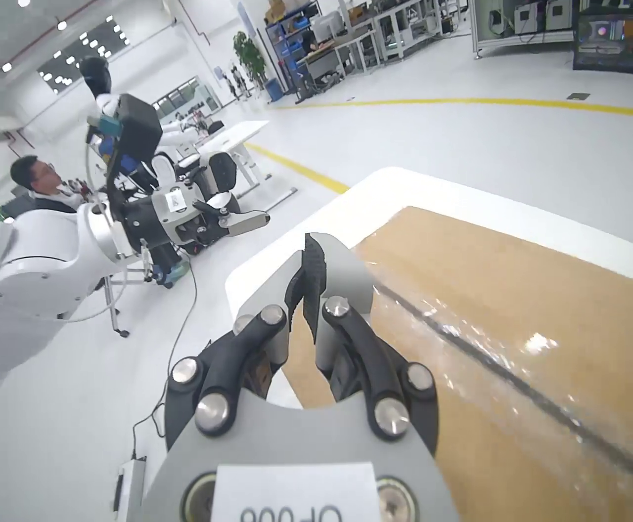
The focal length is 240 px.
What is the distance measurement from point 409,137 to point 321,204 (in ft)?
3.25

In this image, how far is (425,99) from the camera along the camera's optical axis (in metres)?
2.34

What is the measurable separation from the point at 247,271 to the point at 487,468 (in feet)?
1.95

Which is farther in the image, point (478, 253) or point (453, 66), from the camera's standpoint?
point (453, 66)

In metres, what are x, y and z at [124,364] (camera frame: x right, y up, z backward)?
(-1.229, -0.741, -1.556)

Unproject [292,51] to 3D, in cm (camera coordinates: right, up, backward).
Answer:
(-30.5, 423.7, -473.1)

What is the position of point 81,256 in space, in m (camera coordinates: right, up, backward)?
(-0.224, -0.002, -0.227)

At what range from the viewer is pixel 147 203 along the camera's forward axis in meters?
0.26

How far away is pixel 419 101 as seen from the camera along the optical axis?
7.800 ft

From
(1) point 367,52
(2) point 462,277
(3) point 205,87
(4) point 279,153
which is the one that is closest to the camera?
(2) point 462,277

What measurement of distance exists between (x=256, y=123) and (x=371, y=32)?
360.9cm

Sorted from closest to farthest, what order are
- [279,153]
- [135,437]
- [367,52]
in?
1. [135,437]
2. [279,153]
3. [367,52]

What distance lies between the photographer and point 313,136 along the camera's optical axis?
2960 millimetres

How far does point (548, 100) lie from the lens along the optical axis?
149.1 centimetres

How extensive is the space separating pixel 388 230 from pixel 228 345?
0.794 ft

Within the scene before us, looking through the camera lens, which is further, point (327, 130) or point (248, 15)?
point (248, 15)

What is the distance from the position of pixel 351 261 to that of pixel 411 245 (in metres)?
0.17

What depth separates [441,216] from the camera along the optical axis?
25.5 cm

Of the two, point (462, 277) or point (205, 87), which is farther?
point (205, 87)

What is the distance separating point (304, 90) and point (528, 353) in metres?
5.84

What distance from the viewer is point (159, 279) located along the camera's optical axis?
1989 millimetres

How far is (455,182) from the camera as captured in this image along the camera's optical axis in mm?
1385

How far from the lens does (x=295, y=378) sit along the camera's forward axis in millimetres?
205
